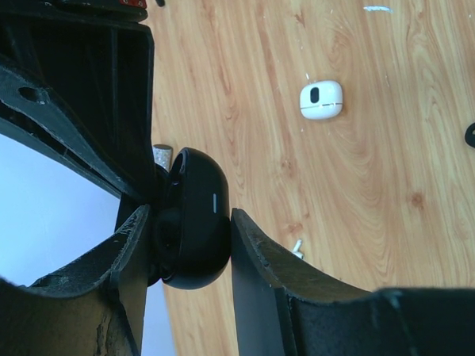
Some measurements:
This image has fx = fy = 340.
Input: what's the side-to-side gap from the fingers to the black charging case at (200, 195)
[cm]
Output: 0.3 centimeters right.
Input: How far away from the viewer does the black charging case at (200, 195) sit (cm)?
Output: 14.6 centimeters.
